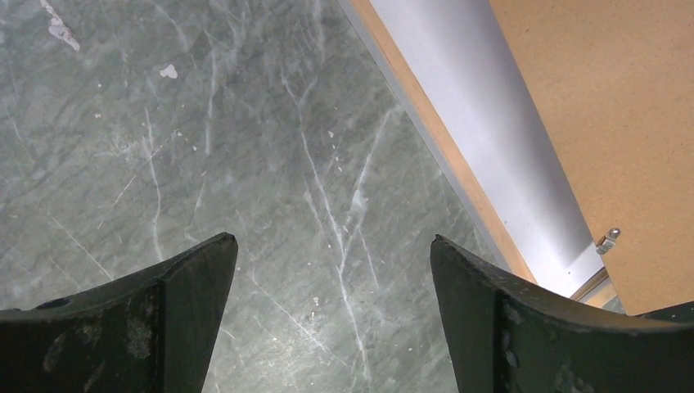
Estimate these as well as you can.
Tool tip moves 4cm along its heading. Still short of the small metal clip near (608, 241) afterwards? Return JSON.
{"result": true}
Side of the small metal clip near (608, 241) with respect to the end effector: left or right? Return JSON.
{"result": "right"}
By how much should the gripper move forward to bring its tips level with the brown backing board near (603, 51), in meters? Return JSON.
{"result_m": 0.122}
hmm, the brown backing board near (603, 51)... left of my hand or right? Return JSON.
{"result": "right"}
